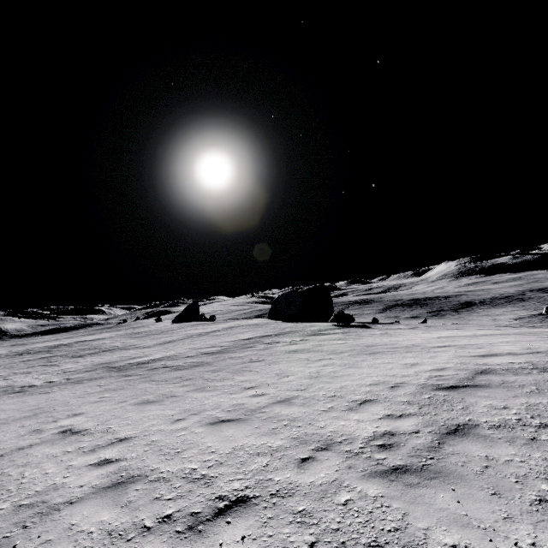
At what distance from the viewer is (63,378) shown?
17.5 m

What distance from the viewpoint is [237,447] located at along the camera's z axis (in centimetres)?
520

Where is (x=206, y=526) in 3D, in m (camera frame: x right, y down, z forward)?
(-0.82, 3.06, 3.33)

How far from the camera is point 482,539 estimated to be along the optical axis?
2.72 metres

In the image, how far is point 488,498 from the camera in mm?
3215

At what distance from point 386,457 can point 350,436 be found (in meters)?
0.89

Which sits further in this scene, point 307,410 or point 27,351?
point 27,351

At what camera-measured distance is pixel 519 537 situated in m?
2.70

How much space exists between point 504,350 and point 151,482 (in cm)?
1228

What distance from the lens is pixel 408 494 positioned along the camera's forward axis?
3.44 m

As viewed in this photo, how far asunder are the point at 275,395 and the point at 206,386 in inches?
139

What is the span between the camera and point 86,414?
8930mm

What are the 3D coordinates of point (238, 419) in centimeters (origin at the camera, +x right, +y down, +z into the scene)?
(-86, 351, 659)

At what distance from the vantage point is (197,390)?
10.1 m

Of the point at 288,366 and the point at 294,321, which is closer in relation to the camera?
the point at 288,366

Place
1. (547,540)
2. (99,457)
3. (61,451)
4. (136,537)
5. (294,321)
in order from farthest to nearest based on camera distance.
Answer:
(294,321) → (61,451) → (99,457) → (136,537) → (547,540)

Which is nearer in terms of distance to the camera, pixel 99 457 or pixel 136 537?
pixel 136 537

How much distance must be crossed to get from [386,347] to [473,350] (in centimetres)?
374

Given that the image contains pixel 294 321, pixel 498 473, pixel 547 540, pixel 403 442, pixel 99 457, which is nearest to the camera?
pixel 547 540

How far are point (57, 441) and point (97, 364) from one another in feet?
57.6

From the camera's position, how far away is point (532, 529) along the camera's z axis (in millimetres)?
2764

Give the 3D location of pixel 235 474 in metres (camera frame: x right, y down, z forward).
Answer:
(-0.61, 3.17, 4.32)

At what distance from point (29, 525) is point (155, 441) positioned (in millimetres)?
2361
